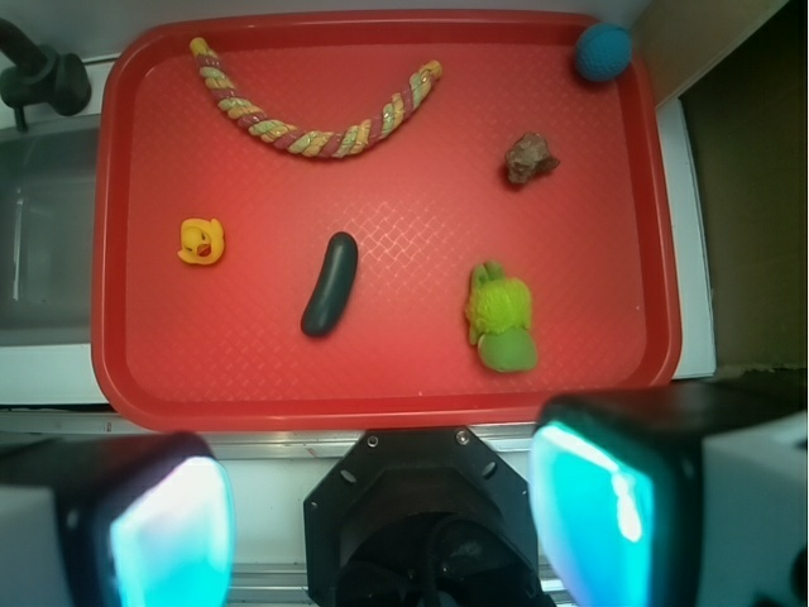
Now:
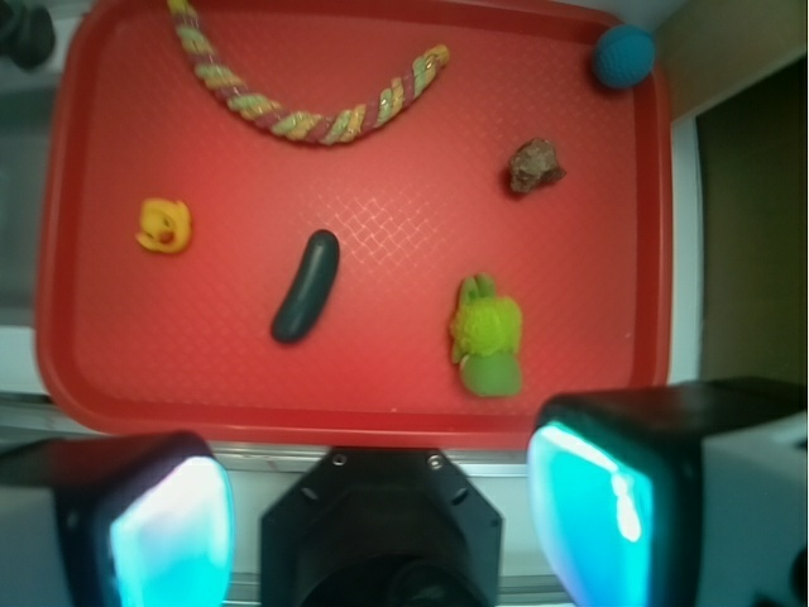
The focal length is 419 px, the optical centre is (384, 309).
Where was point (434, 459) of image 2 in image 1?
[461, 435]
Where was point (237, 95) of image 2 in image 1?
[256, 122]
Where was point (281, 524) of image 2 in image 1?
[323, 507]
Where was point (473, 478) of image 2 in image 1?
[501, 453]
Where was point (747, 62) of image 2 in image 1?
[715, 40]
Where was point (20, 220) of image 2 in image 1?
[71, 248]
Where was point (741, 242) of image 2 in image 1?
[735, 208]
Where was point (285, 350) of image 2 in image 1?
[315, 345]
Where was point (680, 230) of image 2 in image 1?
[677, 205]
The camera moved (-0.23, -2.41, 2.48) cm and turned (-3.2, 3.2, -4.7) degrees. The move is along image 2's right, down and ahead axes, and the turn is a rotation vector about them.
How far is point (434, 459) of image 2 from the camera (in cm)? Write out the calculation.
Match in image 1: (461, 435)
Lens distortion: small
Corrected for the turn = (461, 435) rotated by (3.2, -3.2, 4.7) degrees = (427, 414)
Shift in y = 414 - 459 = -45 px
Pixels from centre = 414 - 309 = 105 px
Depth = (focal length * move down - pixels from centre * move ahead) / shift = (419 * (-2.41) - 105 * 2.48) / (-45) = (-1009.79 - 260.4) / (-45) = -1270.19 / (-45) = 28.2 cm
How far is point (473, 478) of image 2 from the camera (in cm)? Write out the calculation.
Match in image 1: (501, 453)
Lens distortion: small
Corrected for the turn = (501, 453) rotated by (3.2, -3.2, 4.7) degrees = (464, 433)
Shift in y = 433 - 478 = -45 px
Pixels from centre = 433 - 309 = 124 px
Depth = (focal length * move down - pixels from centre * move ahead) / shift = (419 * (-2.41) - 124 * 2.48) / (-45) = (-1009.79 - 307.52) / (-45) = -1317.31 / (-45) = 29.3 cm
